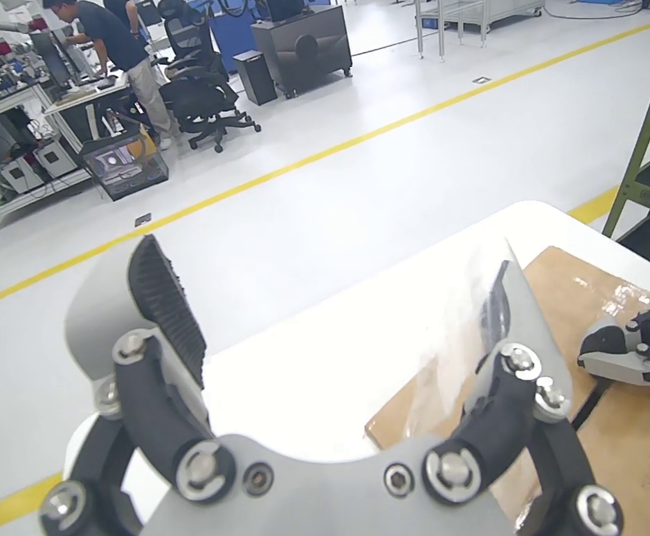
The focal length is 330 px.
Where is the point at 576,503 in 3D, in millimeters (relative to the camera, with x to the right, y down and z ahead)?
(51, 48, 65)

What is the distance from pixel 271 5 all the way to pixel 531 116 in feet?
8.46

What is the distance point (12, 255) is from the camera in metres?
2.38

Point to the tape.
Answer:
[490,285]

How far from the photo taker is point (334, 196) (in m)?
1.99

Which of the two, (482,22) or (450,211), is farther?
(482,22)

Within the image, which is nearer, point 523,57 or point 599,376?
point 599,376

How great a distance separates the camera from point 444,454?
63 mm

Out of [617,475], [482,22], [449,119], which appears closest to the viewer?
[617,475]

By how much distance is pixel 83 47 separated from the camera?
2.94 meters

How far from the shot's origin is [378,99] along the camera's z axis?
9.245ft

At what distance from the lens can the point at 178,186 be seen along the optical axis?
8.358 feet

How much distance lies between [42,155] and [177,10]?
1.73 meters

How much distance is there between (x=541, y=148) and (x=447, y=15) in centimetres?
241.4

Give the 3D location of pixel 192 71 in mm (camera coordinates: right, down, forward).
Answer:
(-1035, -1530, 2460)

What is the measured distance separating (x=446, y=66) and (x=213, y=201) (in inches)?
100.37

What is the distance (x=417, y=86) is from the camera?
9.281 feet

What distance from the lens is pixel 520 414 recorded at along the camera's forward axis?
0.07 metres
